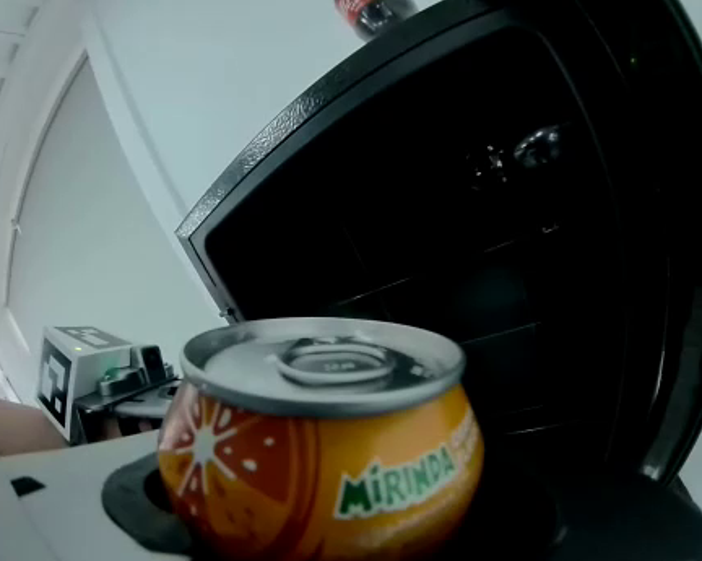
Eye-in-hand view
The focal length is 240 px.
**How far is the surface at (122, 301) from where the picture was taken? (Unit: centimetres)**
68 cm

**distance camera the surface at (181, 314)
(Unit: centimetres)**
67 cm

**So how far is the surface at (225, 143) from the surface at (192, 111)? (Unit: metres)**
0.15 m

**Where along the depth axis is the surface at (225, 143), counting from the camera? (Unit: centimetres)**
48 cm

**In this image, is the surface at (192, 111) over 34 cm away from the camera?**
Yes

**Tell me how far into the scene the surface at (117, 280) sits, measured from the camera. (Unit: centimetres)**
66 cm

